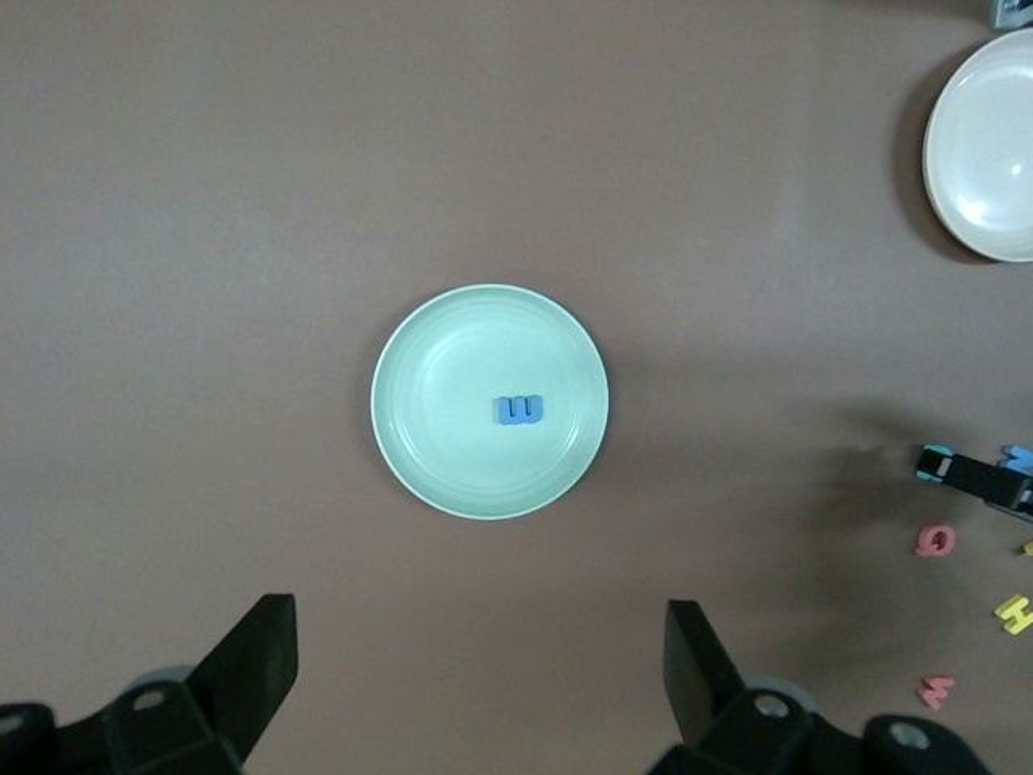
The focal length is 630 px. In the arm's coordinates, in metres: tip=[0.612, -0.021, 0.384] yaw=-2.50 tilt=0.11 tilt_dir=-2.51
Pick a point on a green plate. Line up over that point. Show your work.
Green plate: at (475, 452)
Where the gripper would land: (460, 428)
Gap right in the picture ≈ 0.012 m
Gap up in the picture ≈ -0.022 m
Picture right, in the arm's axes = (cos(yaw), sin(yaw)) = (cos(-2.50), sin(-2.50)) = (-0.801, -0.598)
Picture up, in the arm's axes = (-sin(yaw), cos(yaw)) = (0.598, -0.801)
Move = gap right × picture right + gap up × picture up = 0.012 × (-0.801, -0.598) + (-0.022) × (0.598, -0.801) = (-0.023, 0.010) m
Target = tip + move = (0.612, -0.021) + (-0.023, 0.010) = (0.589, -0.011) m
Distance to move = √((-0.023)² + 0.010²) = 0.025 m
Lined up already (within 0.02 m)? 0.025 ≥ 0.02, so no
